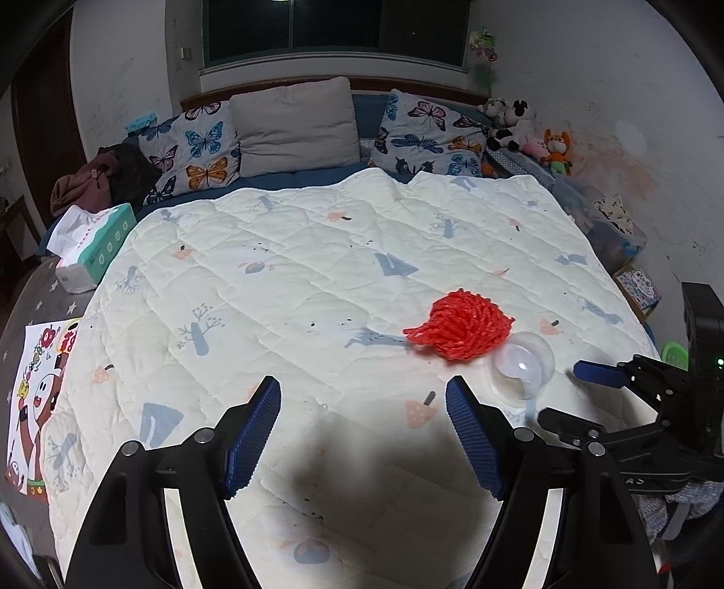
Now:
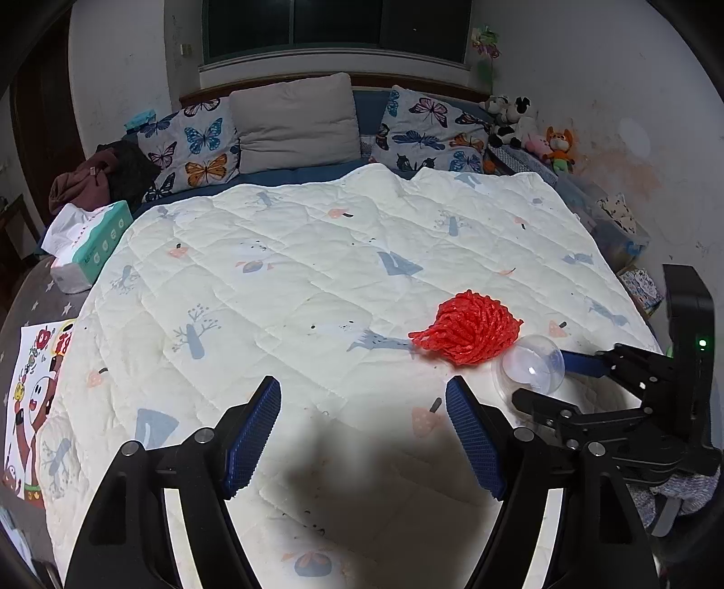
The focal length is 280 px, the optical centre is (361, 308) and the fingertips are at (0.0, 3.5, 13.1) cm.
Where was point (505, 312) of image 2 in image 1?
[495, 309]
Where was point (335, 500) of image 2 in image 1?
[333, 489]
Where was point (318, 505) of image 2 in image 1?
[316, 494]
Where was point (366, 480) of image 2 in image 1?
[362, 470]
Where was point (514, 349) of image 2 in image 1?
[505, 346]
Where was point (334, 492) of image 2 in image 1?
[332, 481]
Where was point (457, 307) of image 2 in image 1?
[448, 305]
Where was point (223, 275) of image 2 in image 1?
[226, 276]
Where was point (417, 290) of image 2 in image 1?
[412, 290]
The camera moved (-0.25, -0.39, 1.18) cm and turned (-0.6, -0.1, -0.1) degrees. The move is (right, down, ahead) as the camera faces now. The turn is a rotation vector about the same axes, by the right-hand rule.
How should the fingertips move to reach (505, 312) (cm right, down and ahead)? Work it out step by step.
In image 1: (495, 309)
Lens distortion: small
Without the rotation = (495, 309) rotated by (0.6, 0.1, 0.1) degrees = (496, 306)
Disparity in x = 496 - 505 = -9 px, too small to triangulate
Depth by eye ~ 18.7 cm
Right of the camera ~ 10.7 cm
Down from the camera ~ 0.4 cm
From the fingertips = (right, down, depth) - fingertips = (10.7, 0.4, 18.7) - (0.0, 3.5, 13.1) = (10.7, -3.1, 5.6) cm
Is that point where the fingertips would close? no
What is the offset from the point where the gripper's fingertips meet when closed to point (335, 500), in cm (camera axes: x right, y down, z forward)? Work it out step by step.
In image 1: (333, 489)
Lens distortion: too large to triangulate
Depth by eye ~ 14.7 cm
Right of the camera ~ -1.6 cm
Down from the camera ~ 12.3 cm
From the fingertips = (right, down, depth) - fingertips = (-1.6, 12.3, 14.7) - (0.0, 3.5, 13.1) = (-1.6, 8.8, 1.6) cm
Is that point where the fingertips would close? no
